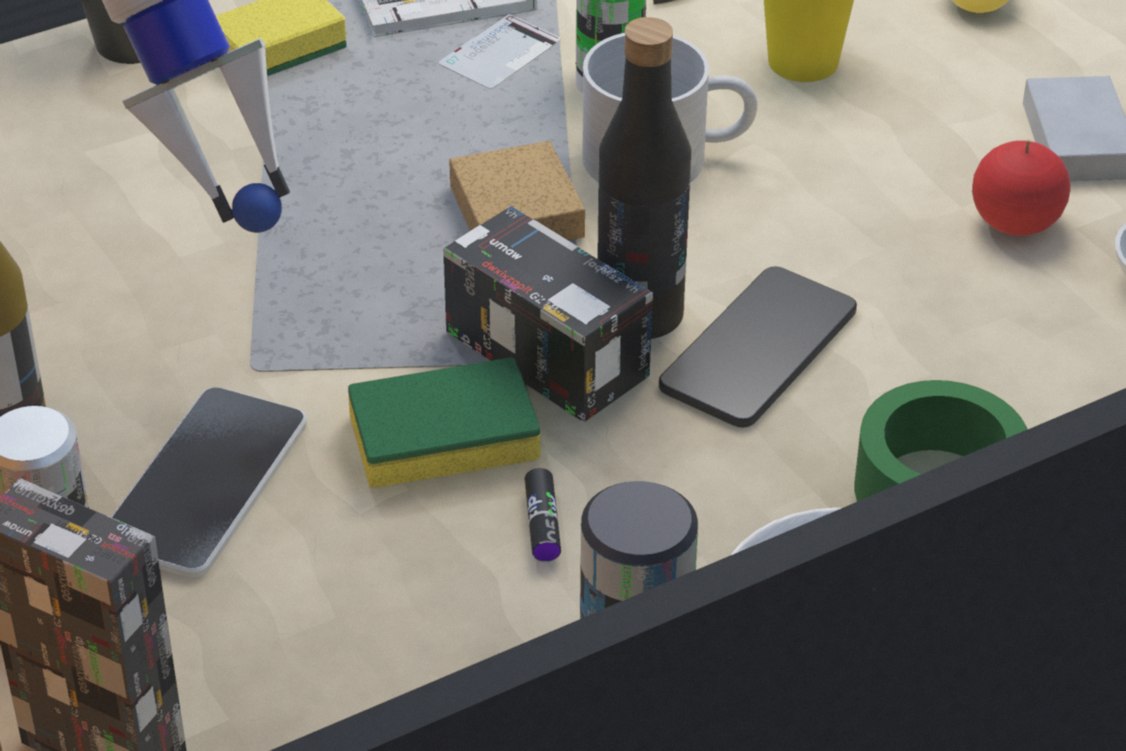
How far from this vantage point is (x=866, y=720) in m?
1.242

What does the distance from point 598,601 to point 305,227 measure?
48.3cm

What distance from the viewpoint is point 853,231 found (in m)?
1.815

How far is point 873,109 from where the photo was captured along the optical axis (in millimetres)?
1923

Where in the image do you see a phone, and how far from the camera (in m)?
(209, 477), 1.616 m

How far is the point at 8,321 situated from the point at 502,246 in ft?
1.078

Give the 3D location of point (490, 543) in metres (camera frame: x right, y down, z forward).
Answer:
(-0.045, 0.105, 1.585)

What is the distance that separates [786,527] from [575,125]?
457 mm

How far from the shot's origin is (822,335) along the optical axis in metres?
1.719

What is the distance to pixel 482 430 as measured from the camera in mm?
1620

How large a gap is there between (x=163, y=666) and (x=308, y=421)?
306mm

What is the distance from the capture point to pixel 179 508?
62.81 inches

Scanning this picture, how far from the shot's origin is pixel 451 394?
1.645 m

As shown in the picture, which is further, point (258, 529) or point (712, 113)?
point (712, 113)

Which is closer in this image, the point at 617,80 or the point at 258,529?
the point at 258,529

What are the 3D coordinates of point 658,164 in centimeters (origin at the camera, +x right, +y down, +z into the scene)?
(6.1, -13.5, 163.3)

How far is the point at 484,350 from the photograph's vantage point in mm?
1707

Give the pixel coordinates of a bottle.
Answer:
(647, 177)

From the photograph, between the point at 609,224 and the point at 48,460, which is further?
the point at 609,224
